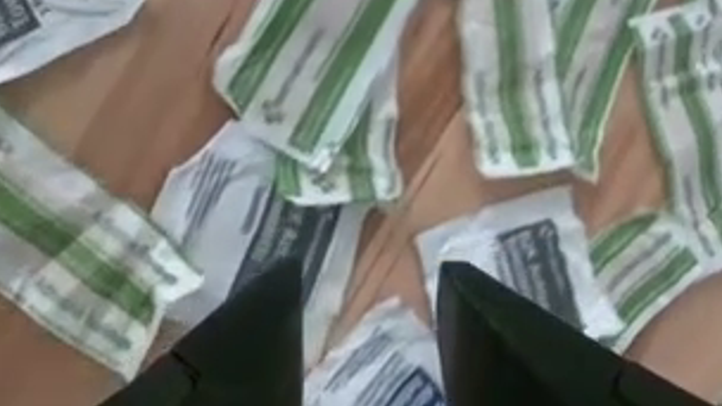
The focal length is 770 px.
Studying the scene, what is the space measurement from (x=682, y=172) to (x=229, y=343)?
0.708ft

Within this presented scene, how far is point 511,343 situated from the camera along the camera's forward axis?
0.080m

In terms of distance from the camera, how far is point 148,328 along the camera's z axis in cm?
18.2

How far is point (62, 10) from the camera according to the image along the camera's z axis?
0.172 meters

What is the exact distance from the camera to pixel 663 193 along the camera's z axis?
0.255m

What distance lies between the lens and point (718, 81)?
26.2cm

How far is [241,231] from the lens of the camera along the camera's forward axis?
0.629 ft

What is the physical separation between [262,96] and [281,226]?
0.034 m

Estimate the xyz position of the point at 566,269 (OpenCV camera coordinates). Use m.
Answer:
(0.061, 0.020, 0.236)

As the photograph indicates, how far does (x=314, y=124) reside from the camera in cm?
19.8

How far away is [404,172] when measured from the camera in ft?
0.703

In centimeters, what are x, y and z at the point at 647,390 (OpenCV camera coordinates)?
(2.5, 1.7, 7.1)

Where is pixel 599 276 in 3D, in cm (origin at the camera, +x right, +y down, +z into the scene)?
(7.3, 2.2, 24.2)

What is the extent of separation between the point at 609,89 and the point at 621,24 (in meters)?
0.021

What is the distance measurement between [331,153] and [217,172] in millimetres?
30

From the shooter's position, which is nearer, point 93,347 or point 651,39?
point 93,347

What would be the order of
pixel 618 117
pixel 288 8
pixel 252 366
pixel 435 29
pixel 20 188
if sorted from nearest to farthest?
pixel 252 366 < pixel 20 188 < pixel 288 8 < pixel 435 29 < pixel 618 117

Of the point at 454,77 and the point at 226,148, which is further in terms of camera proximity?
the point at 454,77

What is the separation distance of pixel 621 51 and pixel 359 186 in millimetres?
102

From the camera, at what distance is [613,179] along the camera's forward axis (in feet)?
0.808

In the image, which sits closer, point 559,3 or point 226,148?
point 226,148

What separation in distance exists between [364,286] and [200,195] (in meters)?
0.052

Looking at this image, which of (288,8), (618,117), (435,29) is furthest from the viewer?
(618,117)
